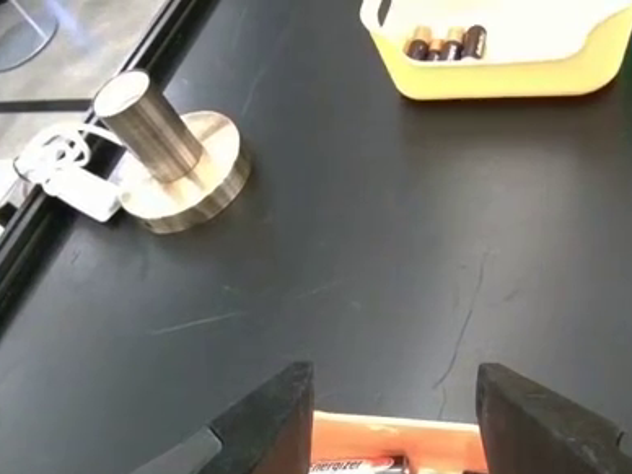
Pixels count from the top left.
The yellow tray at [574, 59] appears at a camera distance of 13.0 in.
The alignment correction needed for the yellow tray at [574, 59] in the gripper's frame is 5.2 in right and 3.3 in up.
